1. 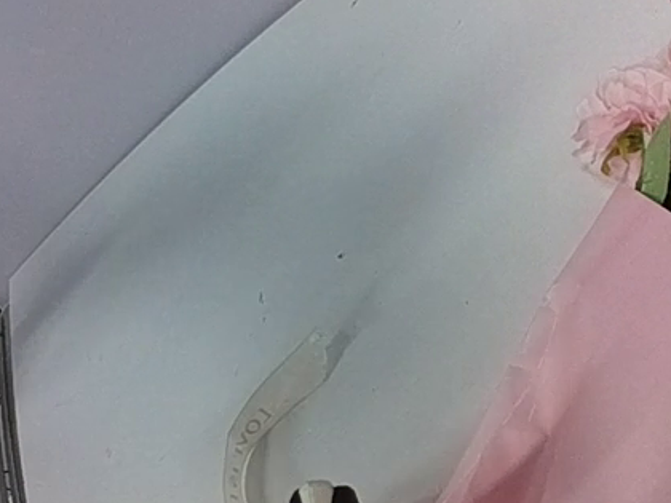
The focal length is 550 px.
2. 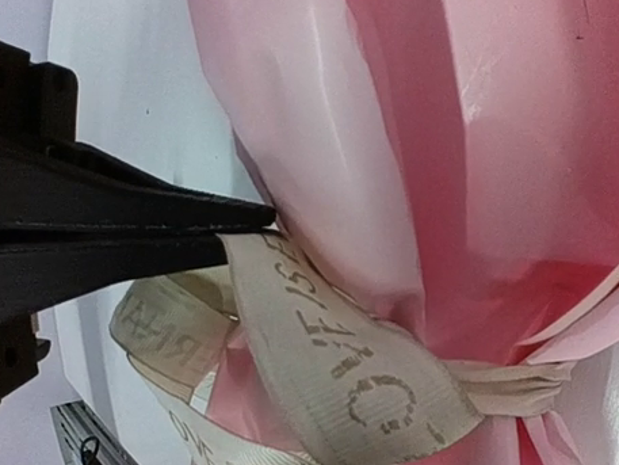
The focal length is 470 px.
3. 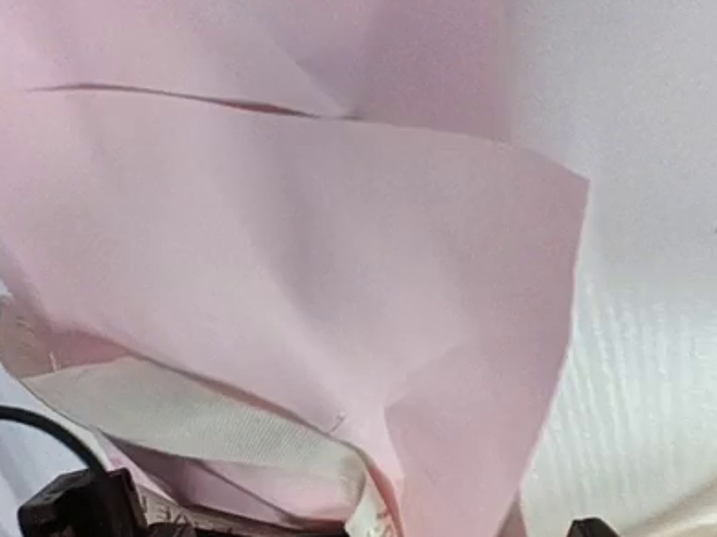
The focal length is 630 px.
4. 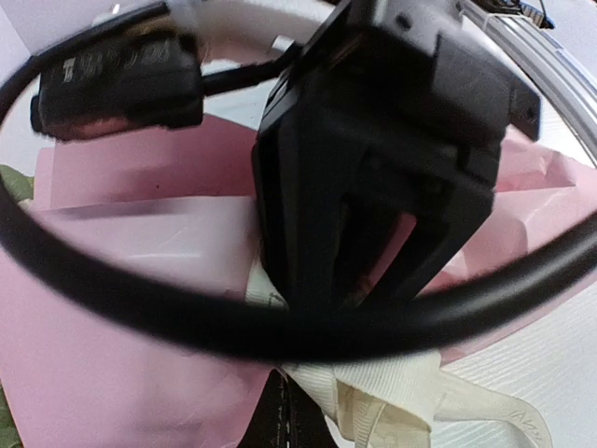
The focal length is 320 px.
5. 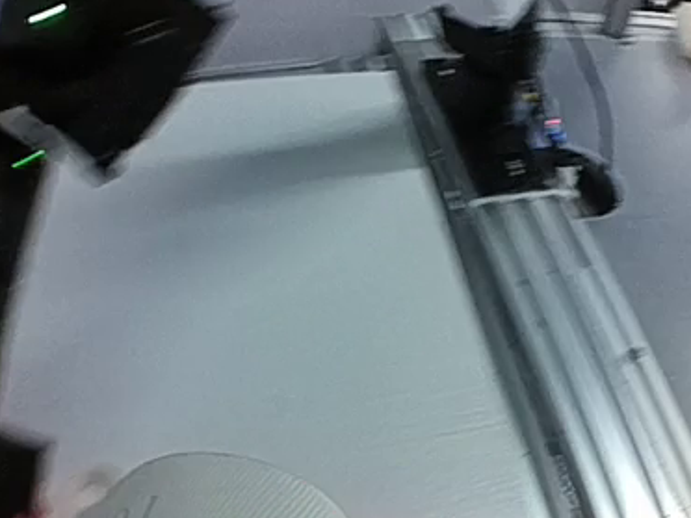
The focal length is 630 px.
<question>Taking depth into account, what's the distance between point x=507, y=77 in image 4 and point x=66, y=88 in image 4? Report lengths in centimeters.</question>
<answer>Looks like 11.2 cm.</answer>
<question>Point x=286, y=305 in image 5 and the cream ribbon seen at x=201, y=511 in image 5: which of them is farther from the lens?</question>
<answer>Point x=286, y=305 in image 5.</answer>
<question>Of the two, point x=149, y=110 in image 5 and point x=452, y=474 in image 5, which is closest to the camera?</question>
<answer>The closer one is point x=149, y=110 in image 5.</answer>
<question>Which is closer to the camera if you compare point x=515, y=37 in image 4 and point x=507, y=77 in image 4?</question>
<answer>The closer one is point x=507, y=77 in image 4.</answer>
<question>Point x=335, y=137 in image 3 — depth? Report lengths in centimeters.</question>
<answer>Close to 15.9 cm.</answer>
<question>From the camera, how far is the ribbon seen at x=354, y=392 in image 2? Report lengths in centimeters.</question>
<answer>8.0 cm from the camera.</answer>
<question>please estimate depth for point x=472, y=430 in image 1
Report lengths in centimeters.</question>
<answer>The camera is 24.6 cm from point x=472, y=430 in image 1.</answer>
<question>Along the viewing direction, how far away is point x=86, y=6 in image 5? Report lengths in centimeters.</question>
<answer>It's about 17.9 cm away.</answer>
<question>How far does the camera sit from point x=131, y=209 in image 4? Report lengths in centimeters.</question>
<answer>About 9.4 cm.</answer>
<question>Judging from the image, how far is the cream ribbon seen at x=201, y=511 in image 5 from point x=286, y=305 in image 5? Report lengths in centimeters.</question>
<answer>Close to 37.9 cm.</answer>
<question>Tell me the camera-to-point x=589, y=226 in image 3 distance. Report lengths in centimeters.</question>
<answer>Looks like 13.3 cm.</answer>
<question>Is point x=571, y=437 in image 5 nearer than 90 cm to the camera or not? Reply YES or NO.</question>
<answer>YES</answer>
